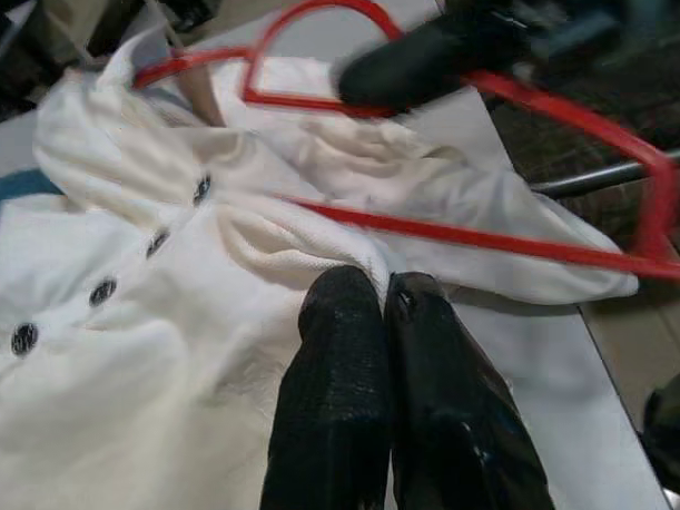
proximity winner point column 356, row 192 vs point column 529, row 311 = point column 529, row 311
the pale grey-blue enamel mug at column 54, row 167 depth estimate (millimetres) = not in frame
